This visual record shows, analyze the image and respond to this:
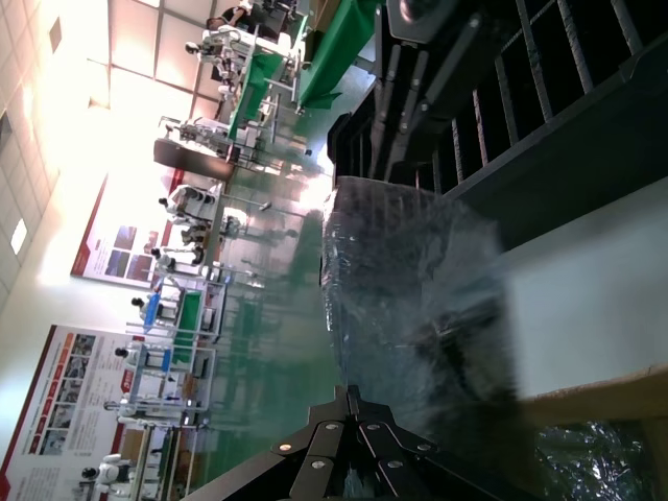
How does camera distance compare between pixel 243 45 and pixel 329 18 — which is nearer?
pixel 329 18

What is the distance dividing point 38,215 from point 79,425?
3.642 meters

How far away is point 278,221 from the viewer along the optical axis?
16.347ft

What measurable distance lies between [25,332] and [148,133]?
432.6 centimetres

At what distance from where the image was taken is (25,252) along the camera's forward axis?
22.651 feet

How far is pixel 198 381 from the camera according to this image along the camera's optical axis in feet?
21.746

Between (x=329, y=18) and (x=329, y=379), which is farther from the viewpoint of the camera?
(x=329, y=379)

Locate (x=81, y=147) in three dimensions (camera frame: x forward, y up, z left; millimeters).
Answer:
(7870, 1958, 4836)

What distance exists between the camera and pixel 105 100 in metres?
8.191

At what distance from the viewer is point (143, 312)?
21.267ft

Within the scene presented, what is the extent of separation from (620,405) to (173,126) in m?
7.759

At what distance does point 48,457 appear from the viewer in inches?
249.68

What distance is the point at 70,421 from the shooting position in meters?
6.586

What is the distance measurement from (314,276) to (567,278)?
299.8cm

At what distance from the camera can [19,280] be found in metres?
6.855

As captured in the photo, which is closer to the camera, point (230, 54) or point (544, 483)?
point (544, 483)

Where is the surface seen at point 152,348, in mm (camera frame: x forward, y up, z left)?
(6456, -1576, 2825)

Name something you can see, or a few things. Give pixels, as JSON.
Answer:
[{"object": "bag", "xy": [406, 271]}]
